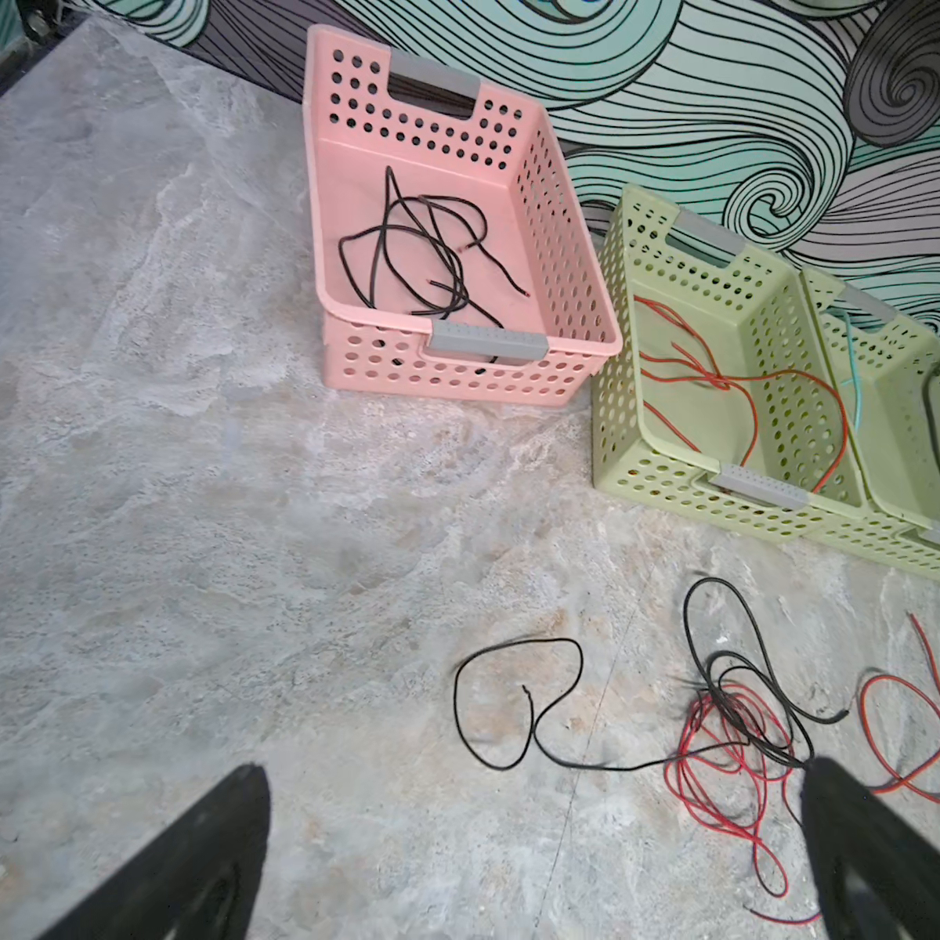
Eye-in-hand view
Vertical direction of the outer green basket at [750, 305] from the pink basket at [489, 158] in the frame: down
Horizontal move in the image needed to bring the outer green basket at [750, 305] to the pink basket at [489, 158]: left.
